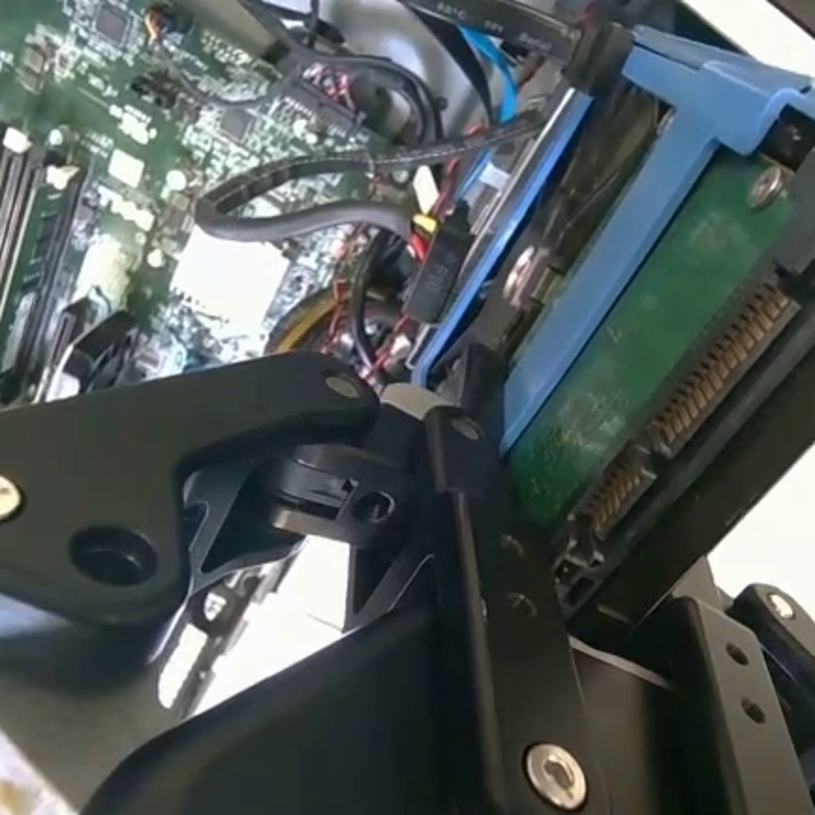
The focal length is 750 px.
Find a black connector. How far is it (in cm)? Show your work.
Position in the image: (430, 286)
Edge pixels: (415, 319), (466, 217)
Size in pixels = sqrt((466 - 415)**2 + (319 - 217)**2) = 114 px
Actual size ~ 2.6 cm
Distance = focal length * actual size / size in pixels = 750 * 2.6 / 114 = 17.1 cm
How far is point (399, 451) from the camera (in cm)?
11.5
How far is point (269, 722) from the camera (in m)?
0.065
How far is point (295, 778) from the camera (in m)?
0.062
